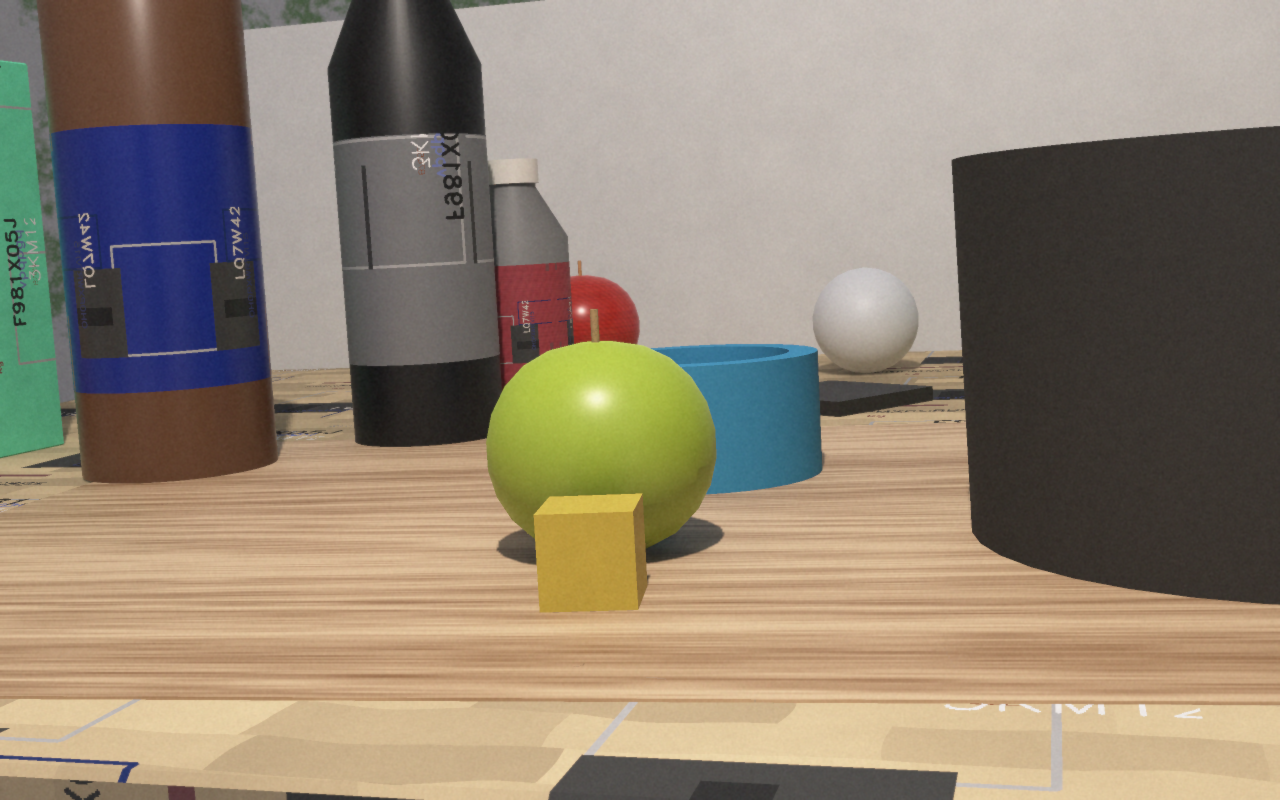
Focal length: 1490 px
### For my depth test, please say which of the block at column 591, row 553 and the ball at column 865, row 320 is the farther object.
ball

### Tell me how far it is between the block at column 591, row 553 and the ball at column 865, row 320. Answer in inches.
22.4

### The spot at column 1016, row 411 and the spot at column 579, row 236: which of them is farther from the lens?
spot at column 579, row 236

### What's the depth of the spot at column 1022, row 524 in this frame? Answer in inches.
16.4

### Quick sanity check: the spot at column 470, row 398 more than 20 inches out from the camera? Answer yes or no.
Yes.

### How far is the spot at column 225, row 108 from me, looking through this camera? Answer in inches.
26.0

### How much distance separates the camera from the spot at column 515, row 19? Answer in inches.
45.4

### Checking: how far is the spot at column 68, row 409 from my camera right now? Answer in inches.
39.6

